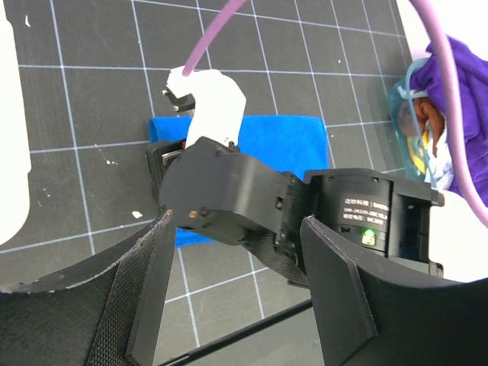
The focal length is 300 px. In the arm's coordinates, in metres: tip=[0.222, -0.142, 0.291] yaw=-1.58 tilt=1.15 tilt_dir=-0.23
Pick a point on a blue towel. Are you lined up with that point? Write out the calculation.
Blue towel: at (288, 142)
Going straight down, the gripper lands at: (214, 226)
Error right in the picture ≈ 0.219 m
Error up in the picture ≈ 0.165 m
Picture right, in the arm's axes = (cos(yaw), sin(yaw)) = (cos(-1.58), sin(-1.58)) = (-0.009, -1.000)
Picture up, in the arm's axes = (-sin(yaw), cos(yaw)) = (1.000, -0.009)
Move = error right * picture right + error up * picture up = 0.219 * (-0.009, -1.000) + 0.165 * (1.000, -0.009) = (0.163, -0.220) m
New position = tip + move = (0.222, -0.142) + (0.163, -0.220) = (0.385, -0.362) m
Distance to move = sqrt(0.163^2 + (-0.220)^2) = 0.274 m
Lined up (within 0.02 m)? 0.274 >= 0.02, so no
